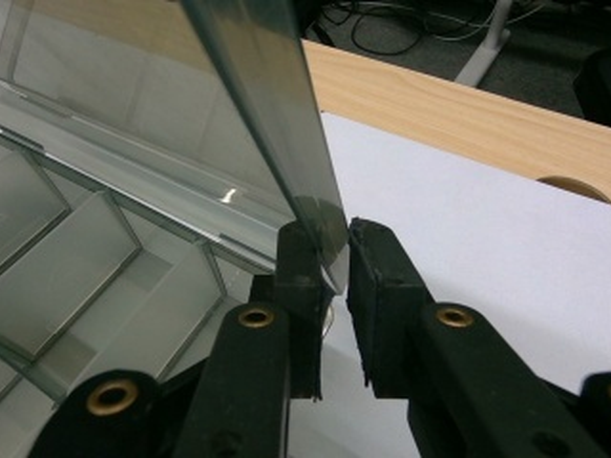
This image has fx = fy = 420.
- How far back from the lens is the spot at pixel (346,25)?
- The depth is 1558 mm.
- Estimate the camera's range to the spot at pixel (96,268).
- Estimated at 171 mm.
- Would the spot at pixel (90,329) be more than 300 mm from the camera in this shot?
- no
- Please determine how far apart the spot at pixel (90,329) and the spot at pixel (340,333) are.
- It comes to 103 mm.
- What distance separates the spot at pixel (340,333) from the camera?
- Looks like 166 mm.
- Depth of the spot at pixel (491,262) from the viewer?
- About 184 mm from the camera.
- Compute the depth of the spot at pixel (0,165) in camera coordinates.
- It's about 169 mm away.
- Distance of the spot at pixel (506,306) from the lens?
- Estimated at 171 mm.
